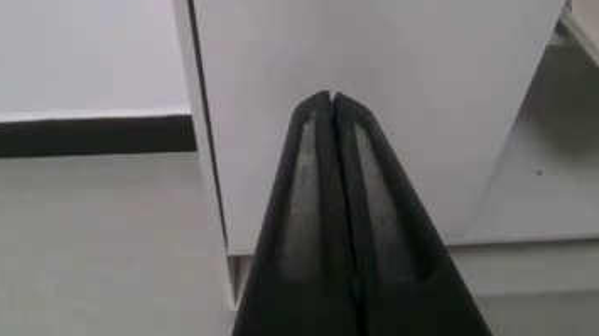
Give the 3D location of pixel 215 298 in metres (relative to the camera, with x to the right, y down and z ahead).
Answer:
(-0.101, 0.152, 0.648)

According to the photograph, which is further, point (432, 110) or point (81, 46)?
point (81, 46)

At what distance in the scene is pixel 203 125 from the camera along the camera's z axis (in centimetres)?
38.4

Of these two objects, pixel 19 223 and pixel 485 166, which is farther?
pixel 19 223

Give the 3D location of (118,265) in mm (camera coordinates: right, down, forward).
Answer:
(-221, 118, 665)

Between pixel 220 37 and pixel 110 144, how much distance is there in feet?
1.513

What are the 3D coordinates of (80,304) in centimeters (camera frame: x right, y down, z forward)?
(-25.7, 15.9, 63.6)

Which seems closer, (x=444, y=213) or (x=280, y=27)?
(x=280, y=27)

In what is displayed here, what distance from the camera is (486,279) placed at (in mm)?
671

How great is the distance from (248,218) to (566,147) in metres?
0.374

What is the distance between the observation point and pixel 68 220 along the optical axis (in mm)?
698

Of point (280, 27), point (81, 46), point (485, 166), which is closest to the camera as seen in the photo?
point (280, 27)

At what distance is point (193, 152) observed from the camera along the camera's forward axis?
2.496 ft

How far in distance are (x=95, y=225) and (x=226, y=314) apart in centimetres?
21.0

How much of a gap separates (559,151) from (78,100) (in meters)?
0.585

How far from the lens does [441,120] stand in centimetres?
41.0

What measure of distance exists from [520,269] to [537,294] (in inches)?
1.39

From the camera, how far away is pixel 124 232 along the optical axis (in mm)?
691

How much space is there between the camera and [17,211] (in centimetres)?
70.2

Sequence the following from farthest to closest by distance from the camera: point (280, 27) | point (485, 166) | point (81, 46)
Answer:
point (81, 46), point (485, 166), point (280, 27)

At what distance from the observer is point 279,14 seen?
325mm

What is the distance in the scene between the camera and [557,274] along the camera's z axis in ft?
2.217

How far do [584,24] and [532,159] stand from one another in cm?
22.7
